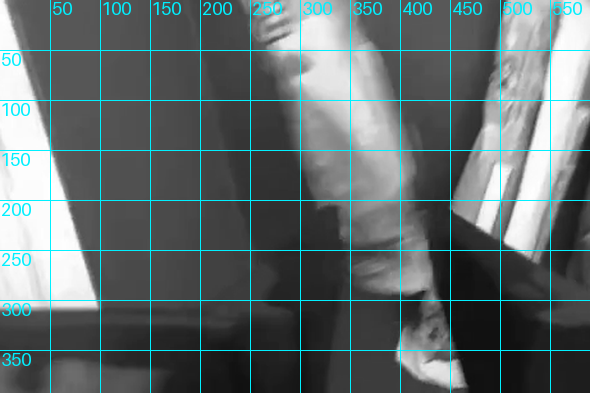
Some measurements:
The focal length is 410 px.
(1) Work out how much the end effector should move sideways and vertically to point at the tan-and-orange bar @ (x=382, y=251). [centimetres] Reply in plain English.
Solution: Jog 0.2 cm to the left and 0.9 cm down.
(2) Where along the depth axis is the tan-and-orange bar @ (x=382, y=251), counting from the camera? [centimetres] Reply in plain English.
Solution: Roughly 11.5 cm.
